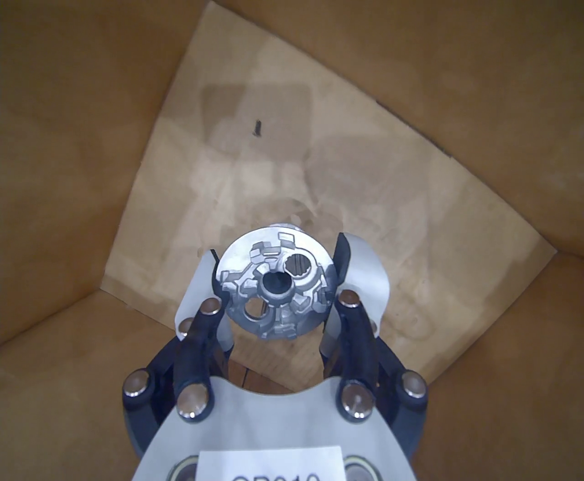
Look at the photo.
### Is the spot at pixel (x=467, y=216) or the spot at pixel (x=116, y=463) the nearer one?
spot at pixel (x=116, y=463)

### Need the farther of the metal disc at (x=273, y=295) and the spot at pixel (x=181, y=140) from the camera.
spot at pixel (x=181, y=140)

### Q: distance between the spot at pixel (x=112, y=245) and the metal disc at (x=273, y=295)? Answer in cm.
13.8

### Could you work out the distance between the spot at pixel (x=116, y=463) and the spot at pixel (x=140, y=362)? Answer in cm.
5.8

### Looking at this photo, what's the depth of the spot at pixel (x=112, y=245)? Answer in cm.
16.0

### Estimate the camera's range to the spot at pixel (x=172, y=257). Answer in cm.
16.2

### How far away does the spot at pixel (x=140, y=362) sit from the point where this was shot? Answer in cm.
14.3

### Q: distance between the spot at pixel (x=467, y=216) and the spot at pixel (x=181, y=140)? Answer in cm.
19.7

